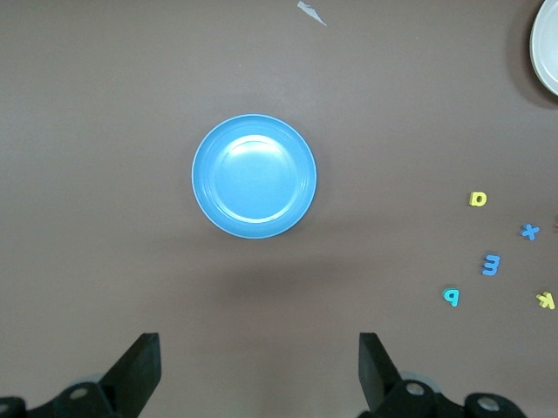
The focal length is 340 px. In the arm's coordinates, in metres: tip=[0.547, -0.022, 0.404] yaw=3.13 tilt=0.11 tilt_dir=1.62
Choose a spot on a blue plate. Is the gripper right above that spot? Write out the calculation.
Blue plate: at (255, 165)
Spot straight below the gripper: (273, 203)
Gap right in the image ≈ -0.030 m
Gap up in the image ≈ 0.062 m
Image right, in the arm's axes = (cos(yaw), sin(yaw)) = (cos(3.13), sin(3.13)) = (-1.000, 0.012)
Image up, in the arm's axes = (-sin(yaw), cos(yaw)) = (-0.012, -1.000)
Move = gap right * image right + gap up * image up = -0.030 * (-1.000, 0.012) + 0.062 * (-0.012, -1.000) = (0.029, -0.062) m
Goal = tip + move = (0.547, -0.022) + (0.029, -0.062) = (0.576, -0.084) m
Length of the move = sqrt(0.029^2 + (-0.062)^2) = 0.068 m
Lined up (within 0.02 m)? 0.068 >= 0.02, so no
